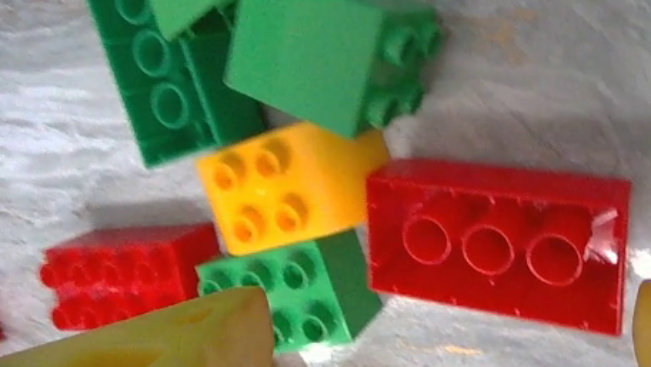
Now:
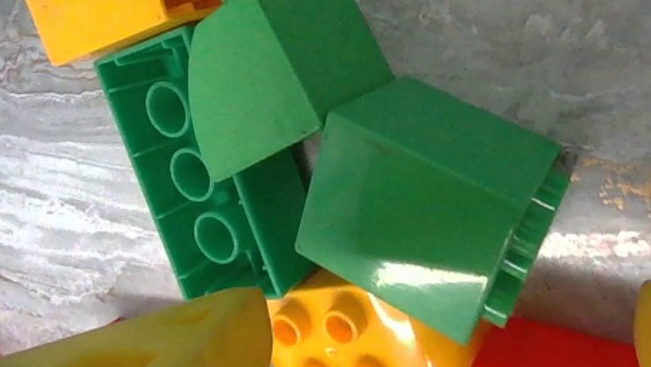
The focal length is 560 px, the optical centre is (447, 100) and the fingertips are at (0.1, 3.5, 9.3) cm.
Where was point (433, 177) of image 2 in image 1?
[322, 3]
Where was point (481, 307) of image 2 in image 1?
[361, 101]
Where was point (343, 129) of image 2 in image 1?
out of view
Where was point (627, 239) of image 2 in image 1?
[492, 81]
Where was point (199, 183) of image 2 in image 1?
[157, 61]
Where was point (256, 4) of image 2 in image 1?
out of view
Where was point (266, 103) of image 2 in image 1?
out of view
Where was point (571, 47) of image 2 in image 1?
out of view
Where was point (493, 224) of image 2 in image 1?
[367, 34]
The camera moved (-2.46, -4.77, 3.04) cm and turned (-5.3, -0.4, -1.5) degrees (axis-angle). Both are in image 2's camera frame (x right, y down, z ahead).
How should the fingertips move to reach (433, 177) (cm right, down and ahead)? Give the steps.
Match in image 1: (322, 3)
Lens distortion: small
Corrected for the turn = (322, 3) rotated by (5.3, 0.4, 1.5) degrees = (327, -54)
Parallax in y = -54 - 177 = -231 px
Pixels from centre = -54 - 100 = -154 px
Depth = (focal length * move down - pixels from centre * move ahead) / parallax = (560 * (-4.77) - (-154) * 3.04) / (-231) = (-2671.2 - (-468.16)) / (-231) = -2203.04 / (-231) = 9.5 cm
Right of the camera = (x - centre x) * depth / focal length = (433 - 447) * 9.5 / 560 = -0.2 cm
Down from the camera = (y - centre y) * depth / focal length = (177 - 100) * 9.5 / 560 = 1.3 cm
From the fingertips = (right, down, depth) - fingertips = (-0.2, 1.3, 9.5) - (0.1, 3.5, 9.3) = (-0.3, -2.2, 0.2) cm
Between the fingers? no
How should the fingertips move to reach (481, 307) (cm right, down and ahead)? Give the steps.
Match in image 1: (361, 101)
Lens distortion: small
Corrected for the turn = (361, 101) rotated by (5.3, 0.4, 1.5) degrees = (365, 47)
Parallax in y = 47 - 307 = -260 px
Pixels from centre = 47 - 100 = -53 px
Depth = (focal length * move down - pixels from centre * move ahead) / parallax = (560 * (-4.77) - (-53) * 3.04) / (-260) = (-2671.2 - (-161.12)) / (-260) = -2510.08 / (-260) = 9.7 cm
Right of the camera = (x - centre x) * depth / focal length = (481 - 447) * 9.7 / 560 = 0.6 cm
Down from the camera = (y - centre y) * depth / focal length = (307 - 100) * 9.7 / 560 = 3.6 cm
From the fingertips = (right, down, depth) - fingertips = (0.6, 3.6, 9.7) - (0.1, 3.5, 9.3) = (0.5, 0.1, 0.4) cm
Between the fingers? yes
